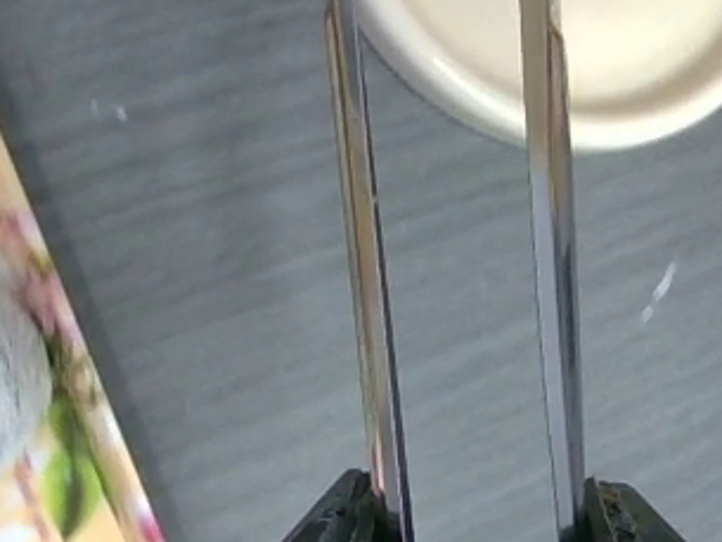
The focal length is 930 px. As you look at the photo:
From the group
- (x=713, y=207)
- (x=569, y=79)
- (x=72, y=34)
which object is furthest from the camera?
(x=713, y=207)

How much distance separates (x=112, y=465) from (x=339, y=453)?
6.6cm

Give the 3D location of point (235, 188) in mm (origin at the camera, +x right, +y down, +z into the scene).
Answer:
(-34, -23, 276)

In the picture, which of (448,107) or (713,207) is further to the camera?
(713,207)

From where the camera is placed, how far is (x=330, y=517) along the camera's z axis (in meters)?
0.116

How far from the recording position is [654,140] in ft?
1.000

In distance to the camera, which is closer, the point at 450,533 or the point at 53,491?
the point at 53,491

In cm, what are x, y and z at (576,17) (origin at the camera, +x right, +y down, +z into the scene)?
(6.7, -7.8, 29.0)

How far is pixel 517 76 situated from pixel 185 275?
0.373ft

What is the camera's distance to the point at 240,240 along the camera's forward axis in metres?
0.277

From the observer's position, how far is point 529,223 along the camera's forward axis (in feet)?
0.971

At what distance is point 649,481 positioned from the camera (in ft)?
1.024

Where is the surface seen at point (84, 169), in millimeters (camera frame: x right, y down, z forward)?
(-73, -26, 267)

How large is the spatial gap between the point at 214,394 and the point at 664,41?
0.585 feet

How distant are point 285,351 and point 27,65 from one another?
100 millimetres

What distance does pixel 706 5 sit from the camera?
29.9cm

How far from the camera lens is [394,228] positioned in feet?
0.940

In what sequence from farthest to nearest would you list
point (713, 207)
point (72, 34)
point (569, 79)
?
point (713, 207), point (569, 79), point (72, 34)

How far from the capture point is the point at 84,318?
0.269 m

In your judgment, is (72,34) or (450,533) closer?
(72,34)

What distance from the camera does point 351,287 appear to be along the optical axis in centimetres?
28.4

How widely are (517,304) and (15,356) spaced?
0.145 metres

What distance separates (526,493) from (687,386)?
7.0cm
